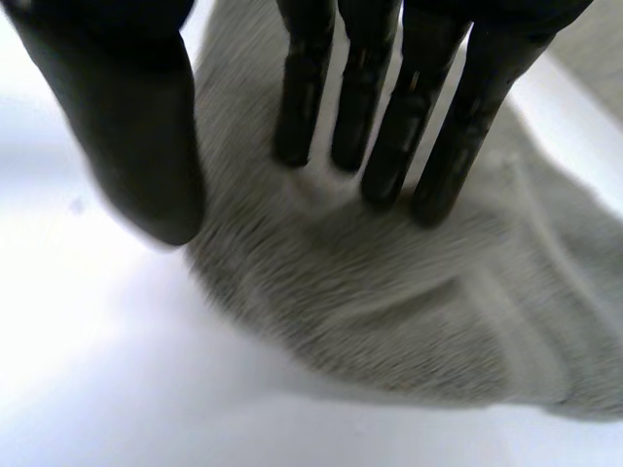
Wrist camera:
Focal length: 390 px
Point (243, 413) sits 23.7 cm from the camera.
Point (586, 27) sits 63.1 cm from the camera.
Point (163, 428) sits 22.5 cm from the camera.
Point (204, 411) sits 23.3 cm from the camera.
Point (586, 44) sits 63.2 cm from the camera.
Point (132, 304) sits 25.8 cm from the camera.
